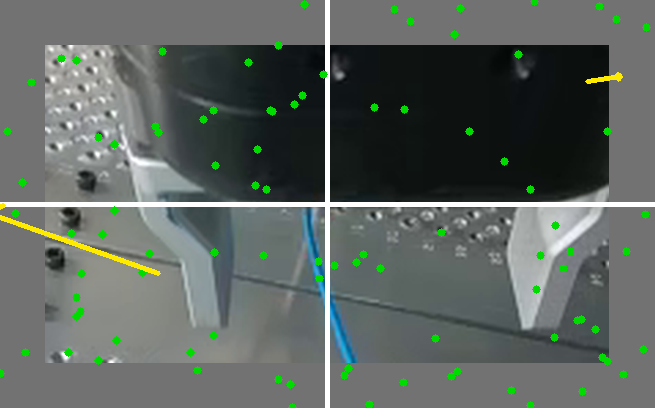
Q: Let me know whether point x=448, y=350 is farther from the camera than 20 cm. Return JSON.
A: {"value": true}
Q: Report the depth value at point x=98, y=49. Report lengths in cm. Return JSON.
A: {"value_cm": 53.3}
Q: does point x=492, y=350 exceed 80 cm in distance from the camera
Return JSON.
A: {"value": false}
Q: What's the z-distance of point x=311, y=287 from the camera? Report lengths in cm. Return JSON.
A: {"value_cm": 42.0}
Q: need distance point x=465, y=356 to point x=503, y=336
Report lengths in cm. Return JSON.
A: {"value_cm": 2.9}
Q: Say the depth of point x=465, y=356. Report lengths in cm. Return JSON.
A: {"value_cm": 41.3}
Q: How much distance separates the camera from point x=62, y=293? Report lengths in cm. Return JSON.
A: {"value_cm": 37.7}
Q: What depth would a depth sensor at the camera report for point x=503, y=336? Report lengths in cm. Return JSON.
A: {"value_cm": 43.0}
